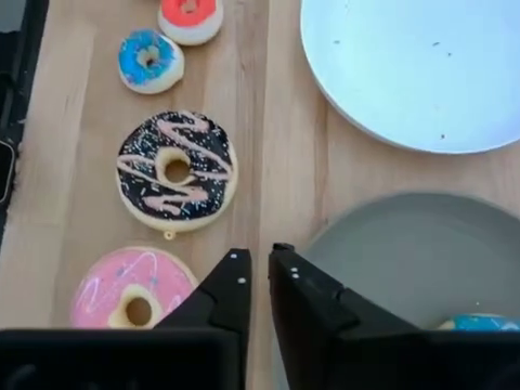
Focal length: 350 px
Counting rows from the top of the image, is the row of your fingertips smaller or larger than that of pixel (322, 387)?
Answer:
smaller
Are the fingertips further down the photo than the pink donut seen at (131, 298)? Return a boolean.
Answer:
false
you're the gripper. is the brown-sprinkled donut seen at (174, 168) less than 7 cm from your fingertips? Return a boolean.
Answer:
false
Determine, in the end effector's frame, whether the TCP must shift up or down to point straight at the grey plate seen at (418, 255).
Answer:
down
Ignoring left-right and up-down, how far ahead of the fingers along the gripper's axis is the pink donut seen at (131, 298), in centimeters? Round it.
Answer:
8
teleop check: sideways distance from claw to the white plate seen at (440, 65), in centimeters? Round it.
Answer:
right 15
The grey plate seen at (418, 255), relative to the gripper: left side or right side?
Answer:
right
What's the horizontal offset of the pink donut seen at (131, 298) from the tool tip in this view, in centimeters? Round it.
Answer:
left 7
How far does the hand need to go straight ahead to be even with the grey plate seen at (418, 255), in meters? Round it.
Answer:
0.11
